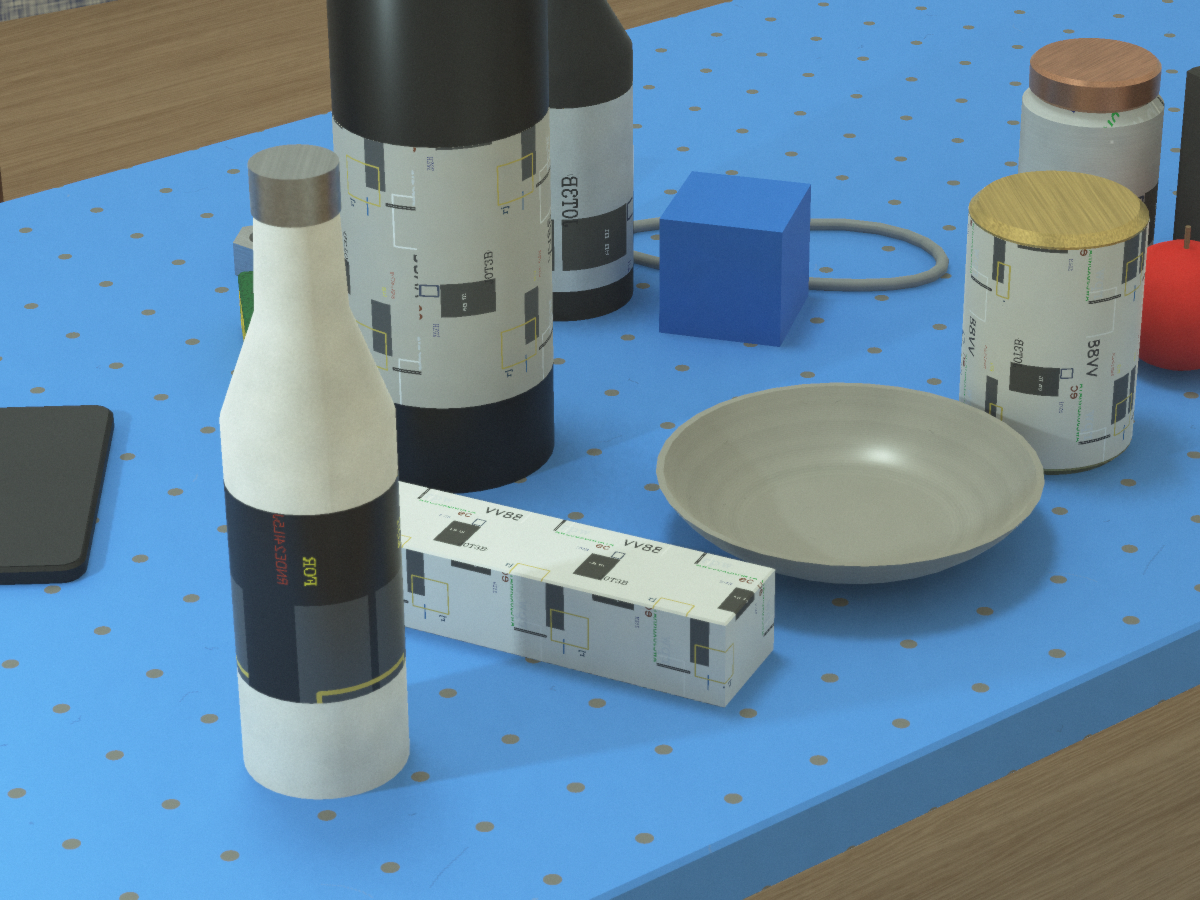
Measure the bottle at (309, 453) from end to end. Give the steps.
Physical size ≈ 23.6 cm
Edge pixels: (289, 145), (332, 798)
Size in the image = √((332 - 289)² + (798 - 145)²) = 654 px
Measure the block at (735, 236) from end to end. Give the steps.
Physical size ≈ 7.8 cm
Edge pixels: (725, 339), (742, 177)
Size in the image = √((742 - 725)² + (339 - 177)²) = 163 px
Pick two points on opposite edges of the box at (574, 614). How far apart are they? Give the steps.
Physical size ≈ 5.6 cm
Edge pixels: (562, 666), (595, 527)
Size in the image = √((595 - 562)² + (666 - 527)²) = 143 px
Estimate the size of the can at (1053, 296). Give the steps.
Physical size ≈ 12.7 cm
Edge pixels: (1045, 474), (1060, 171)
Size in the image = √((1060 - 1045)² + (474 - 171)²) = 303 px
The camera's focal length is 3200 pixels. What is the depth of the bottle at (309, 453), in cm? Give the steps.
Depth = focal length × physical size / size in the image = 3200 × 23.6 / 654 = 115.5 cm
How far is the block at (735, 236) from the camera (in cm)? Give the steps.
Depth = focal length × physical size / size in the image = 3200 × 7.8 / 163 = 153.1 cm
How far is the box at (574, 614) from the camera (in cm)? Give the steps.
Depth = focal length × physical size / size in the image = 3200 × 5.6 / 143 = 125.3 cm
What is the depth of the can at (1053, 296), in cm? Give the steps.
Depth = focal length × physical size / size in the image = 3200 × 12.7 / 303 = 134.1 cm
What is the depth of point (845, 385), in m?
1.352
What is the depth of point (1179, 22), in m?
1.817
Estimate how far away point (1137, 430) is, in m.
1.377
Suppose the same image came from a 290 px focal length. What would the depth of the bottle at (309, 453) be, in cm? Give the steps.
Depth = focal length × physical size / size in the image = 290 × 23.6 / 654 = 10.5 cm
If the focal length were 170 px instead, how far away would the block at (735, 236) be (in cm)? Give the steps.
Depth = focal length × physical size / size in the image = 170 × 7.8 / 163 = 8.1 cm
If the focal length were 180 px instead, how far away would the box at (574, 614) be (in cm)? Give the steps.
Depth = focal length × physical size / size in the image = 180 × 5.6 / 143 = 7.0 cm
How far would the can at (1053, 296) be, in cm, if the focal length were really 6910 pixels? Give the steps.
Depth = focal length × physical size / size in the image = 6910 × 12.7 / 303 = 289.6 cm
